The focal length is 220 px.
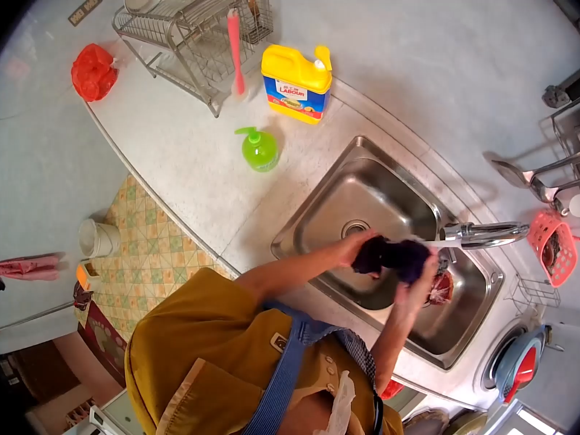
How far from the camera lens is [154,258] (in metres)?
1.383

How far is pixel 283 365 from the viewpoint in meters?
0.187

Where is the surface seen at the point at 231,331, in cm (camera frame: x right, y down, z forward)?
(-5.9, 11.3, 19.5)

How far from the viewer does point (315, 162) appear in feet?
1.801

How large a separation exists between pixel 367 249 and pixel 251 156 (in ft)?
1.156

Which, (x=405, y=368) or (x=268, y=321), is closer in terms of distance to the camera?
(x=268, y=321)

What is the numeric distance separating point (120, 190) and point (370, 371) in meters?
2.003

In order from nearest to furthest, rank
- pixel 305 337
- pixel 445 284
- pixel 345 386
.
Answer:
1. pixel 345 386
2. pixel 305 337
3. pixel 445 284

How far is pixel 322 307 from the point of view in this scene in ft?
1.709

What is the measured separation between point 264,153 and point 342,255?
0.954 ft

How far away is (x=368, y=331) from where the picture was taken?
0.504m

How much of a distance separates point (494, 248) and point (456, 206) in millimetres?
241

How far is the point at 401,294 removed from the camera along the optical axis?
0.361 meters

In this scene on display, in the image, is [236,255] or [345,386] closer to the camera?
[345,386]

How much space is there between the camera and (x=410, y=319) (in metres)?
0.332

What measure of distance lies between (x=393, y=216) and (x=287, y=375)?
679mm

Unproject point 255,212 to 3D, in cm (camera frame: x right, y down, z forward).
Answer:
(-8.6, -1.2, 54.9)

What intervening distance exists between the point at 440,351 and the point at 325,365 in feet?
2.228

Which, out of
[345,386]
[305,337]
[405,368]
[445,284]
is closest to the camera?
[345,386]

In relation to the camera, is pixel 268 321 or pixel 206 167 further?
pixel 206 167

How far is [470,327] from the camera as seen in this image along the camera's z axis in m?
0.516

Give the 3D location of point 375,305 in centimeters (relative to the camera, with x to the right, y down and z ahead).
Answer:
(26.5, 27.7, 61.9)

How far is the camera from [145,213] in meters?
1.425
